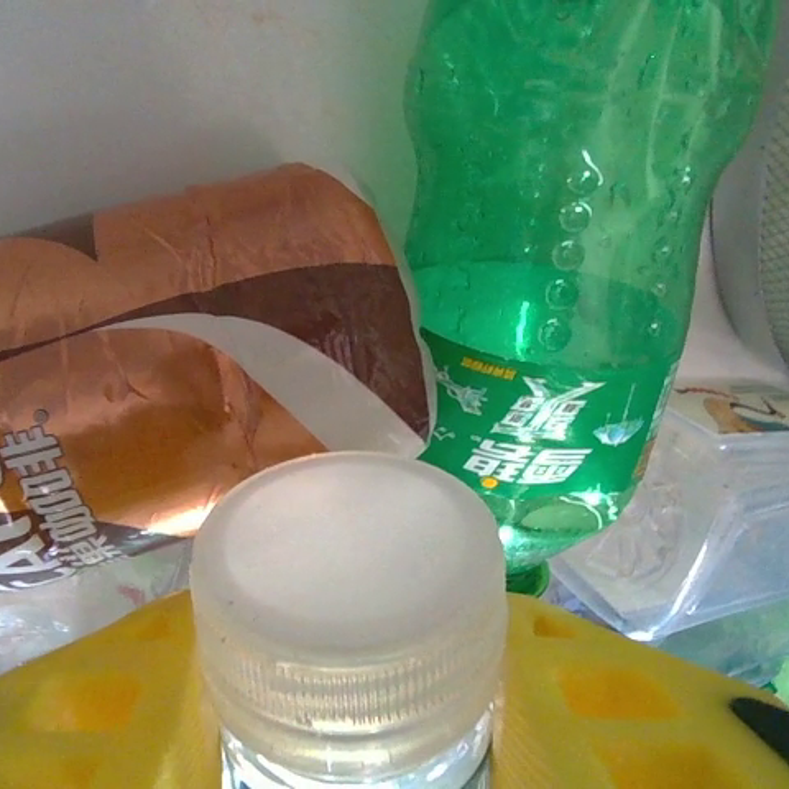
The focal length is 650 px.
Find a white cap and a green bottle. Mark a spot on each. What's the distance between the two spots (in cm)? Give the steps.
White cap: pixel (350, 567), depth ≈ 7.3 cm
Green bottle: pixel (577, 127), depth ≈ 10.0 cm
Offset across the image ≈ 7.1 cm
Depth offset = 10.0 − 7.3 = 2.7 cm
Total distance = √(offset across the image² + depth offset²) = √(7.1² + 2.7²) = 7.6 cm
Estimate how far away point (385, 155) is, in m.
0.14
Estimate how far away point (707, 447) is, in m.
0.16
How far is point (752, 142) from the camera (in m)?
0.17
